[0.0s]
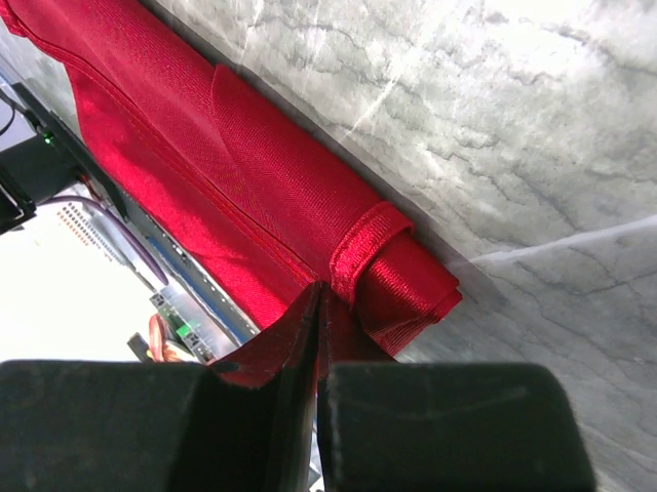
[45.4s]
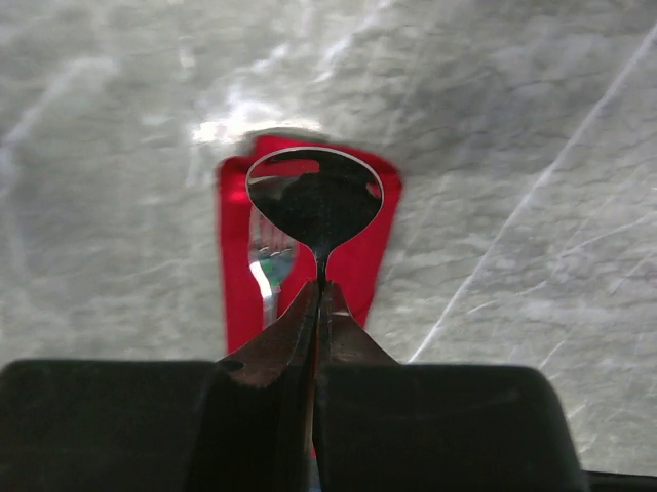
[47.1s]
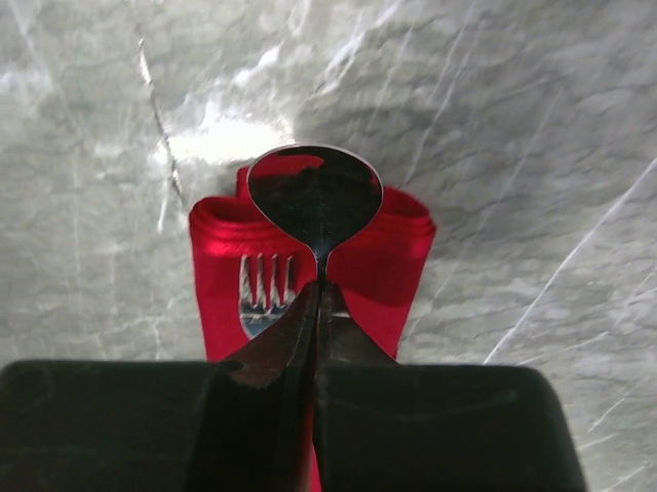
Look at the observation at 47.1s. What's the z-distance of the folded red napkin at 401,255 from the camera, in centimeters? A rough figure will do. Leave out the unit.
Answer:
14
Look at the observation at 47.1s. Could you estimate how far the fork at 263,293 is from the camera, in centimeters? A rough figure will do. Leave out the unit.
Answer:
15
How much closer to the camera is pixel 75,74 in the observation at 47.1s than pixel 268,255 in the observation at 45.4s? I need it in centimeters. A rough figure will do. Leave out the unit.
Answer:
8
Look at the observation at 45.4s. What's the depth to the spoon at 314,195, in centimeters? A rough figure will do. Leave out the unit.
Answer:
12
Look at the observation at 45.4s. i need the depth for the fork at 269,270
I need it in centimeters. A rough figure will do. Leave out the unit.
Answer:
22
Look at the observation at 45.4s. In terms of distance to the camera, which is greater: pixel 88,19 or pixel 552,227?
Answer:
pixel 552,227
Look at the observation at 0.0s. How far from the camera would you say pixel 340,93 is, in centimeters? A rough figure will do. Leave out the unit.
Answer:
9
